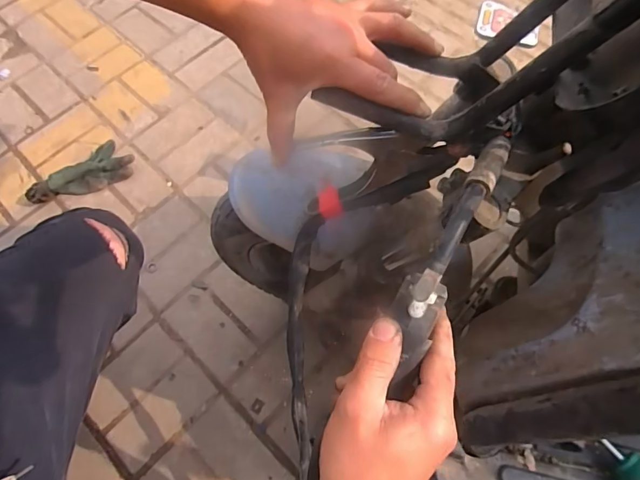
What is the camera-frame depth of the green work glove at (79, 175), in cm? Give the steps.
Edge pixels: (25, 196), (133, 155)
Real span across the line of sight ≈ 25.7 cm
Apparent span = √((133 - 25)² + (196 - 155)²) = 116 px
Focal length ≈ 420 px
Depth = focal length · real span / apparent span = 420 · 25.7 / 116 = 93.1 cm
